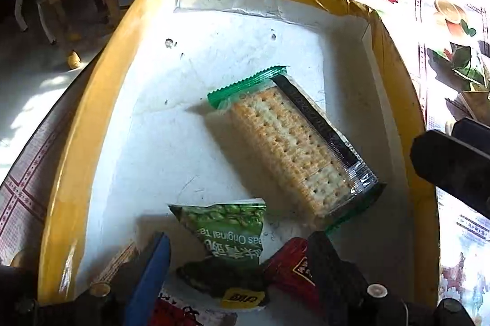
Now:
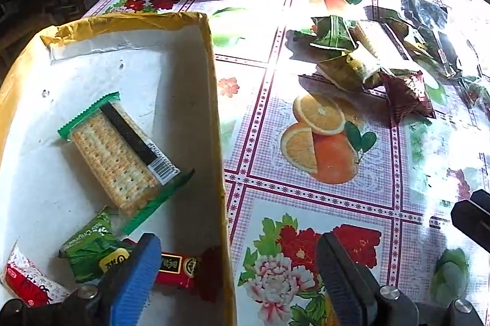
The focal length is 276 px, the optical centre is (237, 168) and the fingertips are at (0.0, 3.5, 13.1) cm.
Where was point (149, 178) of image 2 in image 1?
[351, 184]
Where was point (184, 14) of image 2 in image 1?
[351, 1]
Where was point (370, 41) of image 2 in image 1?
out of view
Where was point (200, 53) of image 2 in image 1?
[362, 49]
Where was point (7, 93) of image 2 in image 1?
[130, 29]
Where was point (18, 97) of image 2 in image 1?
[140, 38]
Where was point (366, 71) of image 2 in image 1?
out of view
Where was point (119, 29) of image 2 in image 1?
out of view
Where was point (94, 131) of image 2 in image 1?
[269, 107]
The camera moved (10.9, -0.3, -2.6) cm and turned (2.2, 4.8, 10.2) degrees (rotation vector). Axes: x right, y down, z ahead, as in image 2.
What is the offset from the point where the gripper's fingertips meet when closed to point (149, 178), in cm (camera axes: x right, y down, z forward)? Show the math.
Same point in image 1: (351, 184)
Lens distortion: small
Without the rotation = (351, 184) rotated by (-2.2, -4.8, -10.2) degrees = (327, 176)
Shift in x = 327 - 149 = 178 px
Pixels from centre = 327 - 237 = 90 px
Depth = (focal length · move right - pixels from centre · move ahead) / shift = (276 · 10.9 - 90 · (-2.6)) / 178 = (3008.4 - (-234)) / 178 = 3242.4 / 178 = 18.2 cm
Right of the camera ≈ -6.0 cm
Down from the camera ≈ 0.7 cm
Offset = (right, down, depth) - fingertips = (-6.0, 0.7, 18.2) - (0.0, 3.5, 13.1) = (-6.0, -2.8, 5.1) cm
Between the fingers? no
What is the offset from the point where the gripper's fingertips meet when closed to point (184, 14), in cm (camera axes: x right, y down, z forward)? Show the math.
Same point in image 1: (351, 1)
Lens distortion: too large to triangulate
Depth ≈ 23.2 cm
Right of the camera ≈ -5.2 cm
Down from the camera ≈ -14.9 cm
Offset = (right, down, depth) - fingertips = (-5.2, -14.9, 23.2) - (0.0, 3.5, 13.1) = (-5.2, -18.4, 10.1) cm
Between the fingers? no
